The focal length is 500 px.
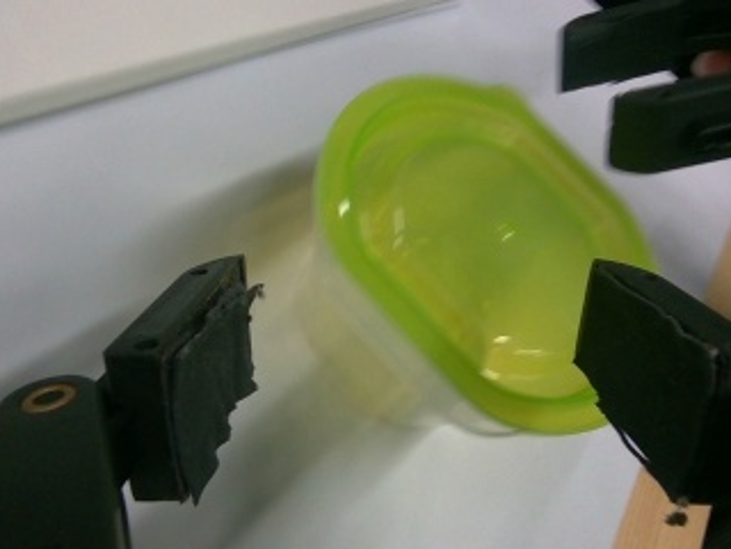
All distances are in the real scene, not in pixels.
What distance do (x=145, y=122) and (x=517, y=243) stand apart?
0.434 feet

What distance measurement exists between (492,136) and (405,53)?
0.14 meters

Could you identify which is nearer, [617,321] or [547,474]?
[617,321]

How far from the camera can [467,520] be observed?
0.15 m

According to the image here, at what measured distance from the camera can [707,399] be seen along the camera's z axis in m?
0.07

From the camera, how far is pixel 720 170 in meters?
0.36

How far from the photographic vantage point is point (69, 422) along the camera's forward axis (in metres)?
0.06

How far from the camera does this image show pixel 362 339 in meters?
0.17

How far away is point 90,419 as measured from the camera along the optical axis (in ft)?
0.21

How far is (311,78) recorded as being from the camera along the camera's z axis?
222 millimetres

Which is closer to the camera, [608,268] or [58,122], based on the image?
[608,268]

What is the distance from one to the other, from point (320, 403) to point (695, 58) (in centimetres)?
18.2

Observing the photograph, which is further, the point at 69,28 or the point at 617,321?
the point at 69,28

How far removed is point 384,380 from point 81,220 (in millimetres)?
105

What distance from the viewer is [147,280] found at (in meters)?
0.15

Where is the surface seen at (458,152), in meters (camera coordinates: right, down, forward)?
(0.028, -0.037, 0.150)

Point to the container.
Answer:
(474, 245)

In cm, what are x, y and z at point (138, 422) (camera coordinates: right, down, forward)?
(-3.1, 2.0, 6.9)
